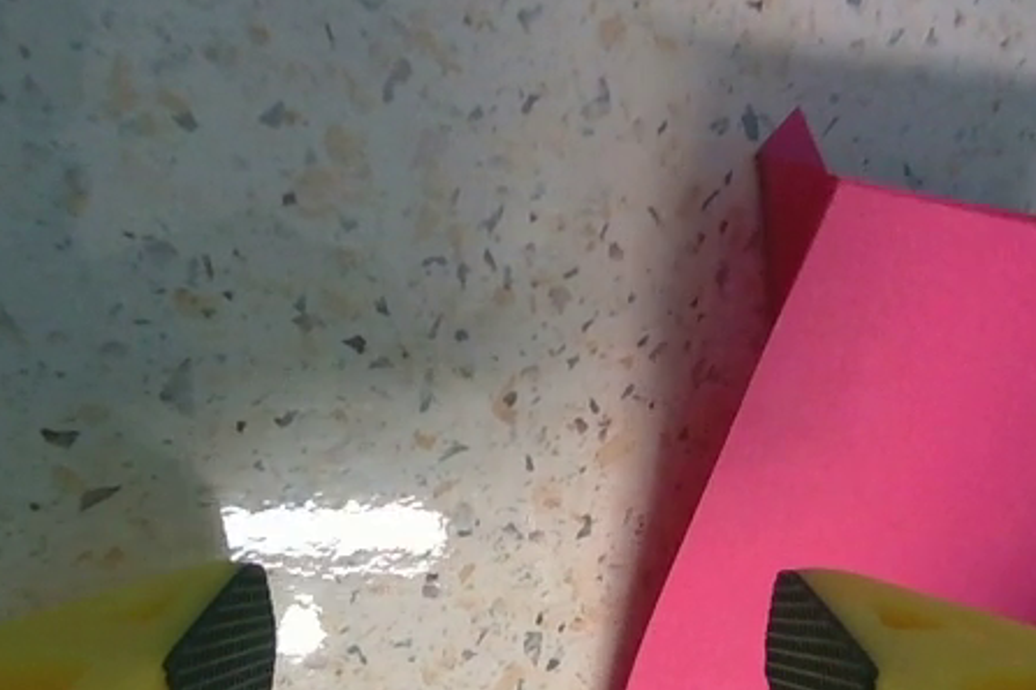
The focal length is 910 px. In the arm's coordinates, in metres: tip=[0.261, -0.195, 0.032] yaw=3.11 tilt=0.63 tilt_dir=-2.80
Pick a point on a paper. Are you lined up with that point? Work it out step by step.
Paper: at (983, 394)
Going straight down, the gripper lands at: (418, 516)
Error right in the image ≈ 0.079 m
Error up in the image ≈ 0.007 m
Image right, in the arm's axes = (cos(yaw), sin(yaw)) = (cos(3.11), sin(3.11)) = (-1.000, 0.032)
Image up, in the arm's axes = (-sin(yaw), cos(yaw)) = (-0.032, -1.000)
Move = error right × image right + error up × image up = 0.079 × (-1.000, 0.032) + 0.007 × (-0.032, -1.000) = (-0.079, -0.004) m
New position = tip + move = (0.261, -0.195) + (-0.079, -0.004) = (0.182, -0.199) m
Length of the move = √((-0.079)² + (-0.004)²) = 0.079 m
Lined up (within 0.02 m)? 0.079 ≥ 0.02, so no
